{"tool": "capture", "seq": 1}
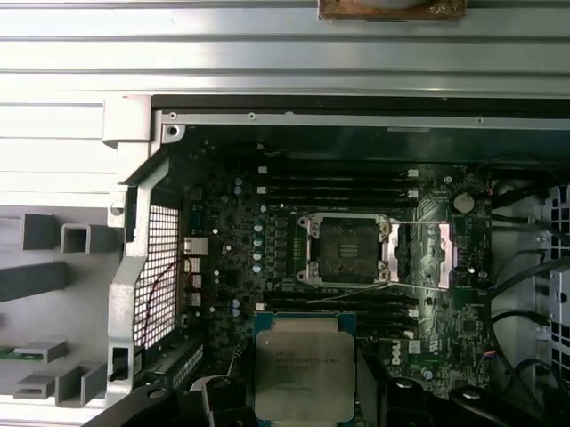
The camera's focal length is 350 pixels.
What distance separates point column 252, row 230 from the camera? Somewhere near 14 in.
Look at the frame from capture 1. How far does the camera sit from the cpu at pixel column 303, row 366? 6 in, roughly.
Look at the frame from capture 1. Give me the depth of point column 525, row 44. Its depth is about 15 in.
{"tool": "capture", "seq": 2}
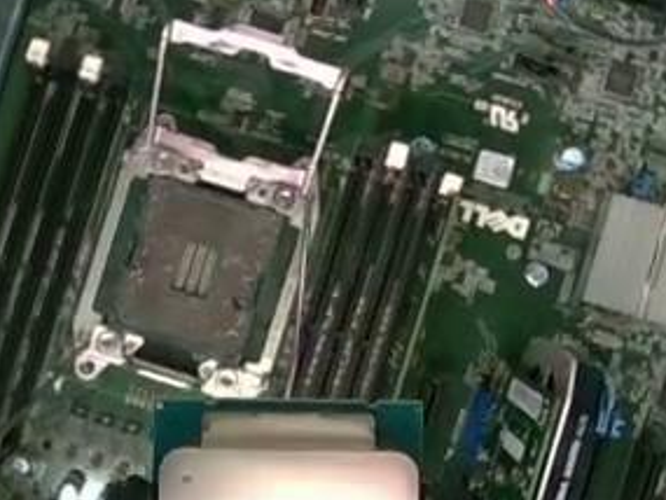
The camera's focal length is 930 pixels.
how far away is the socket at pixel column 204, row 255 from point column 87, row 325 Somewhere around 2 in.
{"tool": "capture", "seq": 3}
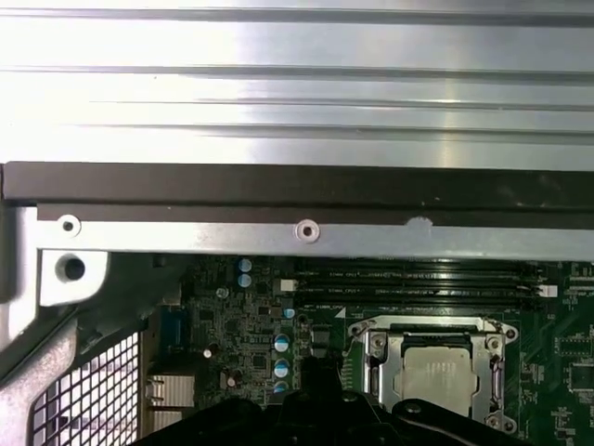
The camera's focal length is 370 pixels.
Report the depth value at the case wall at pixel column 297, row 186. It's about 3 in away.
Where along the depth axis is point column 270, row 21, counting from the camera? Around 10 in.
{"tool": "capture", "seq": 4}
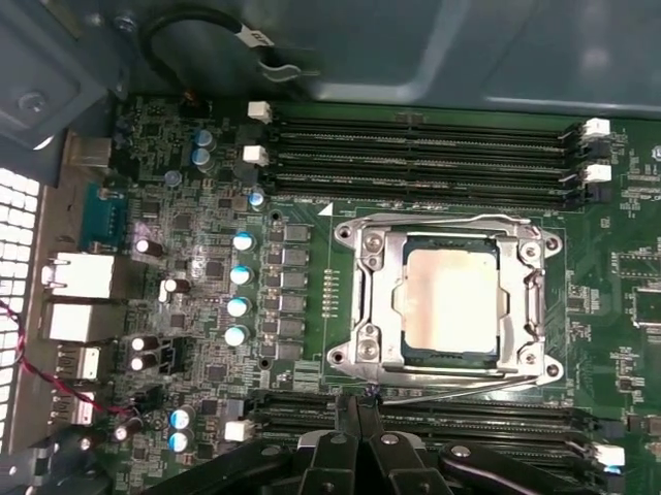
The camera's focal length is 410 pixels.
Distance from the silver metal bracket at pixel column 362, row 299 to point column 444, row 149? Around 3 in, point to point.
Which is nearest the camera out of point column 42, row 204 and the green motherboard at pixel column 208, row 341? Looks like point column 42, row 204.
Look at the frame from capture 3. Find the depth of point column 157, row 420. Point column 157, row 420 sits about 8 in away.
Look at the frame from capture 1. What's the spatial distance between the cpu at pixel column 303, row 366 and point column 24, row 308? Looks like 15 in.
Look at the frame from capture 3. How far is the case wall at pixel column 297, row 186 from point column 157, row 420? Estimated: 7 in.
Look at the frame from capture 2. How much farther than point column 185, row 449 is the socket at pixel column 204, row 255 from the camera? My estimate is 7 in.
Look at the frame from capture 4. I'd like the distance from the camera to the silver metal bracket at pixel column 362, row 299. Its depth is about 7 in.
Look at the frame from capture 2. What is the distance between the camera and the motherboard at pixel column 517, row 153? The camera is 14 in from the motherboard at pixel column 517, row 153.
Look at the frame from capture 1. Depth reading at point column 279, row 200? It's about 14 in away.
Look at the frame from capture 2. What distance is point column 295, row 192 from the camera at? Depth: 13 in.
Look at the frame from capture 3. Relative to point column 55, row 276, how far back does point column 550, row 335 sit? Estimated 6 in.
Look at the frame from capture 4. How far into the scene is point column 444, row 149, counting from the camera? It's about 8 in away.
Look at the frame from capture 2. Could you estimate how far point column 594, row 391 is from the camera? About 11 in from the camera.
